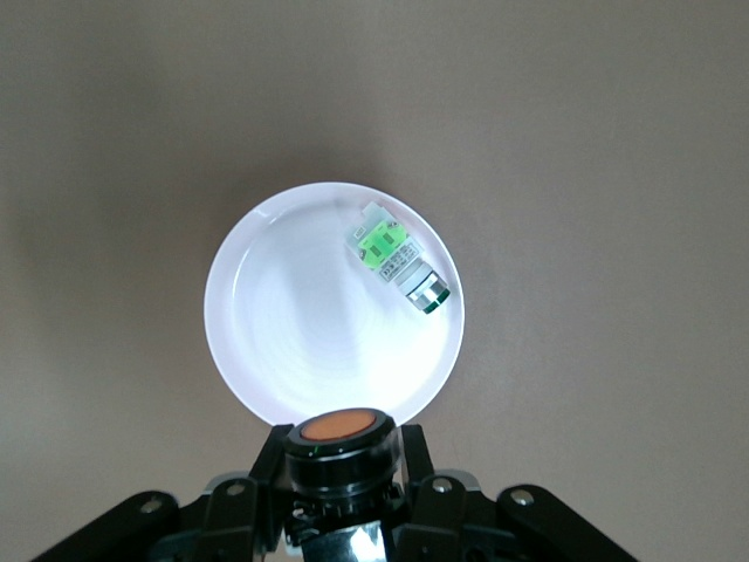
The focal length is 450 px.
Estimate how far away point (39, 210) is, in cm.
34.1
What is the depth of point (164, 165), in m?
0.333
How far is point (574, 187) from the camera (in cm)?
31.9
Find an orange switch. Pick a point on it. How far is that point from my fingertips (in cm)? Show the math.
Where the fingertips would meet: at (347, 447), depth ≈ 16.4 cm
Orange switch: at (338, 431), depth ≈ 13.2 cm
Ahead = object depth - fingertip depth = 13.2 - 16.4 = -3.2 cm
Right of the fingertips ≈ 0.0 cm
Down from the fingertips ≈ -1.6 cm
Total distance = sqrt(ahead^2 + right^2 + down^2) = sqrt((-3.2)^2 + 0.0^2 + (-1.6)^2) = 3.6 cm
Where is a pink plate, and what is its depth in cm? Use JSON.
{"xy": [291, 316], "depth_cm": 33.5}
